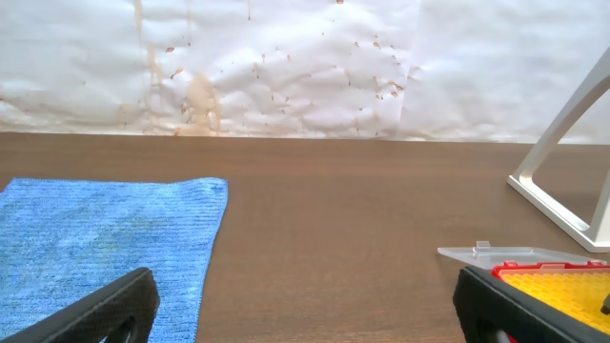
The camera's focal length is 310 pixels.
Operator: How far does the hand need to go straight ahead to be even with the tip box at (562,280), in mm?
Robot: Looks like 132 mm.
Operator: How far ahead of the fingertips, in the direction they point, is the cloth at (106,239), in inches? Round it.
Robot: Roughly 8 in.
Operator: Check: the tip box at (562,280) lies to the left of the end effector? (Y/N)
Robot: N
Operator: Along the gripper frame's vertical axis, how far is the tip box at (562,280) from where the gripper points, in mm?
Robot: Move 120 mm down.
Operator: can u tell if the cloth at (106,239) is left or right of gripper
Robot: Left, as far as I can tell.
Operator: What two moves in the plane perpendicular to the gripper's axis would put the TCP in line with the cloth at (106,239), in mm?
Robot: Move the gripper 231 mm left and 149 mm down.
